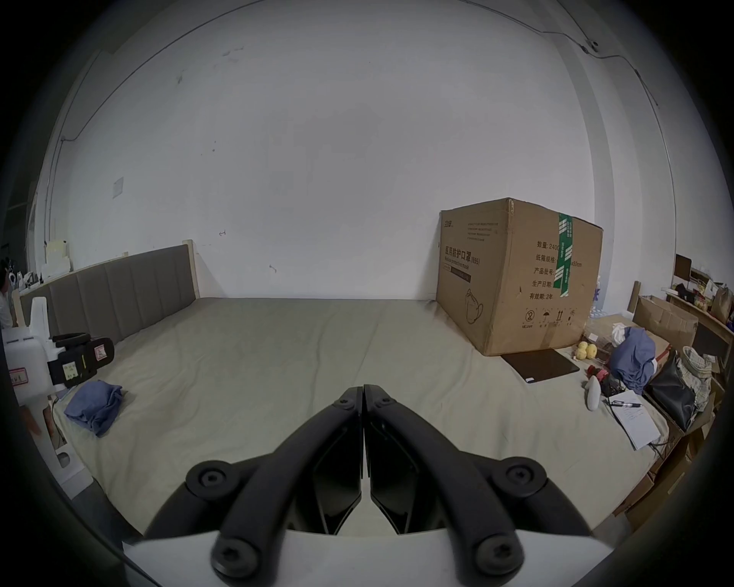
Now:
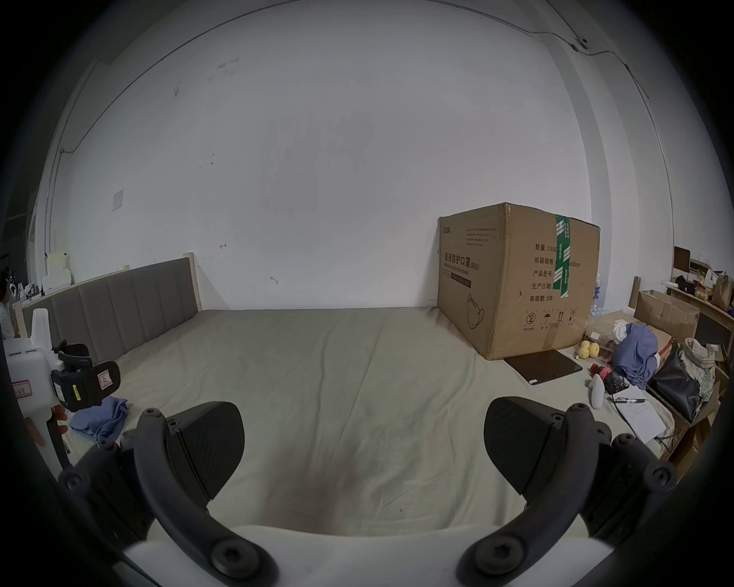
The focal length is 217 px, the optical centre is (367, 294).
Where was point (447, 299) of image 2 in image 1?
[446, 293]
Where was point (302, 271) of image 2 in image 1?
[301, 260]
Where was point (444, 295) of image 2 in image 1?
[443, 289]
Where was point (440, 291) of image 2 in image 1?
[440, 285]
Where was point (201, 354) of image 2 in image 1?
[197, 342]
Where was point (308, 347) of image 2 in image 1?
[304, 337]
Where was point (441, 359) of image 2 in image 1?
[438, 352]
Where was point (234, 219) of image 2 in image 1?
[234, 207]
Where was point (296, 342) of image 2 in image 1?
[293, 331]
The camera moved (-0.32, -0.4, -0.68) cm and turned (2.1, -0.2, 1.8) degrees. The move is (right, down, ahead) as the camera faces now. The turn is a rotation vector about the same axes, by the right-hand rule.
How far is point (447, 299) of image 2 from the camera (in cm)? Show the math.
Match in image 1: (446, 293)
Lens distortion: small
Corrected for the turn = (446, 293) rotated by (-2.1, 0.2, -1.8) degrees = (447, 298)
Shift in y = 298 - 299 = -1 px, too small to triangulate
Estimated depth ≈ 102.3 cm
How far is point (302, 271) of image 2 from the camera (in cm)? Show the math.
Match in image 1: (301, 260)
Lens distortion: small
Corrected for the turn = (301, 260) rotated by (-2.1, 0.2, -1.8) degrees = (301, 270)
Shift in x = 301 - 302 = -1 px, too small to triangulate
Estimated depth ≈ 113.8 cm
